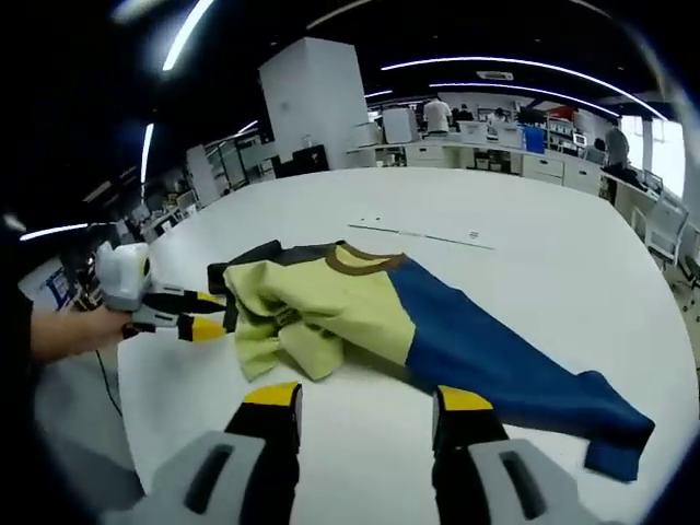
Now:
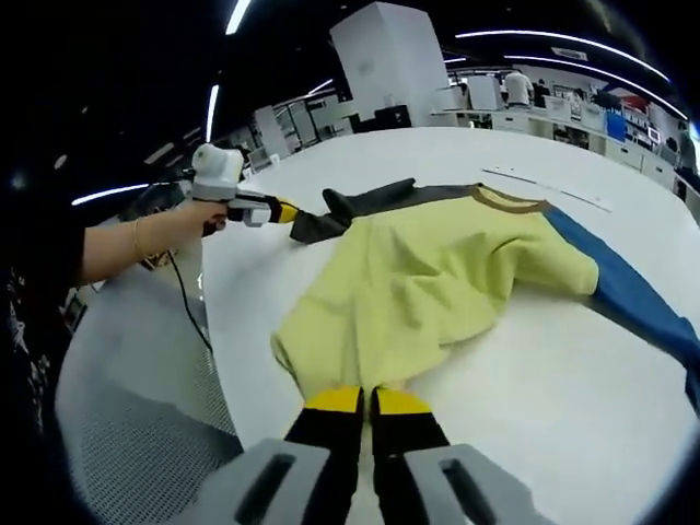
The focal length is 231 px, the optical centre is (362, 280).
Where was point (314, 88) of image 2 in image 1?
[243, 127]
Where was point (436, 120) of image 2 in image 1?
[352, 158]
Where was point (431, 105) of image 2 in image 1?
[348, 143]
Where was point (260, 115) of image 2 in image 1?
[192, 155]
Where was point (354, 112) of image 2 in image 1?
[276, 153]
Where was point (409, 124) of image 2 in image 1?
[325, 164]
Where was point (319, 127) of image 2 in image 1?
[248, 167]
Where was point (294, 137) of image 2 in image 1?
[223, 178]
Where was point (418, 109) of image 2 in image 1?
[335, 148]
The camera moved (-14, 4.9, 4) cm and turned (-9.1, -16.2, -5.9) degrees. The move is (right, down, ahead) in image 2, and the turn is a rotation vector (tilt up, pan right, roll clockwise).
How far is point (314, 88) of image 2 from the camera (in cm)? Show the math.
Same point in image 1: (243, 127)
Lens distortion: too large to triangulate
Estimated depth: about 421.8 cm
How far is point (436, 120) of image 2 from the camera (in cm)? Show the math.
Same point in image 1: (352, 158)
Lens distortion: too large to triangulate
Estimated depth: about 224.2 cm
